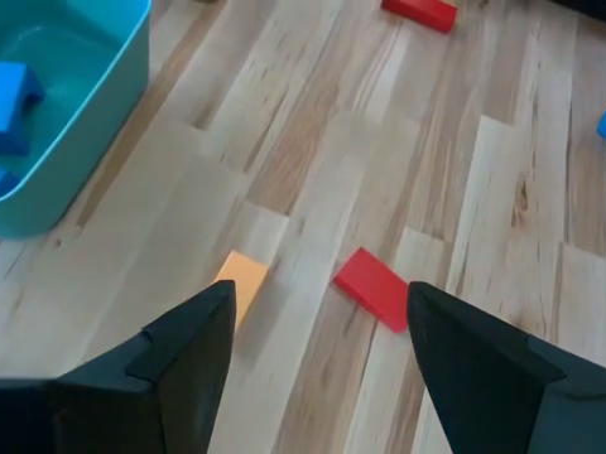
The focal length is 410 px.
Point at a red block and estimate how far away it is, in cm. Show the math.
Location: (366, 279)
Opposite edges: (366, 307), (393, 273)
Size in the image = √((393 − 366)² + (307 − 273)²) = 43 px
Real size ≈ 3.2 cm
Depth = focal length × real size ÷ size in the image = 410 × 3.2 ÷ 43 = 30.5 cm
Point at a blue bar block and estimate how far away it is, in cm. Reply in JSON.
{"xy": [9, 87], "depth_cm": 28.2}
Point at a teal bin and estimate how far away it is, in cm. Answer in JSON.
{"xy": [80, 38], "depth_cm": 33.9}
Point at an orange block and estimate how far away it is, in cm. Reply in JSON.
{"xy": [243, 270], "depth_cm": 27.9}
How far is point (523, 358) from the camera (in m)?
0.067
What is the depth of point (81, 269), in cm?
27.7
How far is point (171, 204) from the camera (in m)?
0.304
